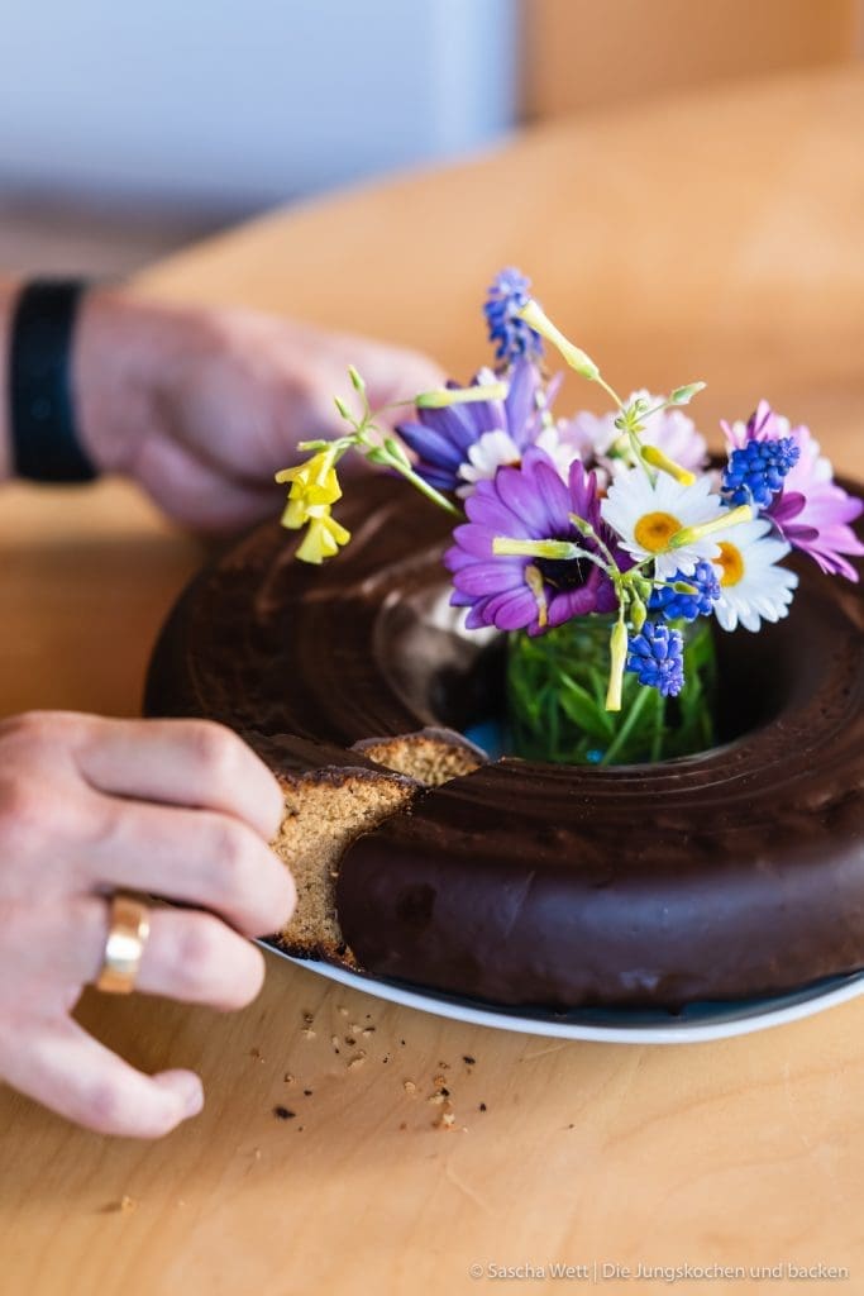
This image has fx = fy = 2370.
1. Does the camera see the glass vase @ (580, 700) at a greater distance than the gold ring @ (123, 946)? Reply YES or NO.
YES
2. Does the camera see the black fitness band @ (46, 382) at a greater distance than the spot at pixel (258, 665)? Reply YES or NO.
YES
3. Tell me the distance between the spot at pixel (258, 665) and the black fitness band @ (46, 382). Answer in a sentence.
Measured point to point, the spot at pixel (258, 665) and the black fitness band @ (46, 382) are 23.2 centimetres apart.
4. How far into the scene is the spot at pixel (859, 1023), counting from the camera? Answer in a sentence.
The photo places the spot at pixel (859, 1023) at a depth of 56.9 centimetres.
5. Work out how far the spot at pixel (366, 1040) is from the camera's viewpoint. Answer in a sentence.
By my estimate, the spot at pixel (366, 1040) is 57.0 centimetres from the camera.
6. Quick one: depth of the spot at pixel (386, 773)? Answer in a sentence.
The spot at pixel (386, 773) has a depth from the camera of 56.9 centimetres.
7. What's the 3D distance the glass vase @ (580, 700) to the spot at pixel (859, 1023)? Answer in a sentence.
distance from the glass vase @ (580, 700) to the spot at pixel (859, 1023) is roughly 10.4 centimetres
